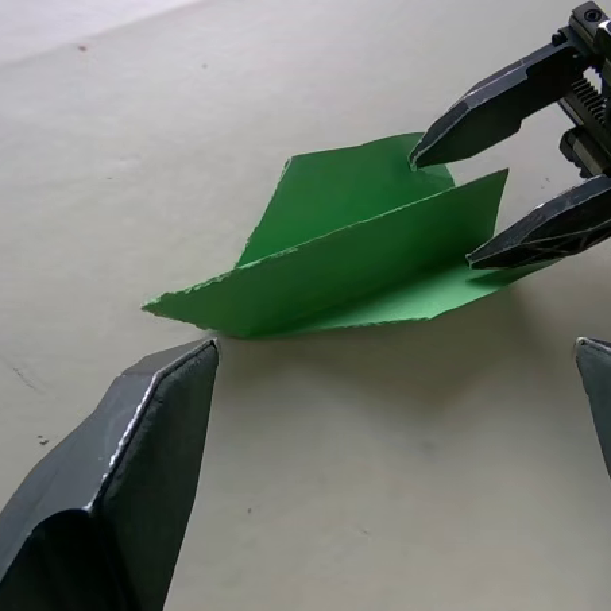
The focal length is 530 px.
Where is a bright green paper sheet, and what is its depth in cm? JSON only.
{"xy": [362, 239], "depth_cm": 17.5}
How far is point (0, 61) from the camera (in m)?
0.209
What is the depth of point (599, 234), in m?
0.187
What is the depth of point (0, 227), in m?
0.173
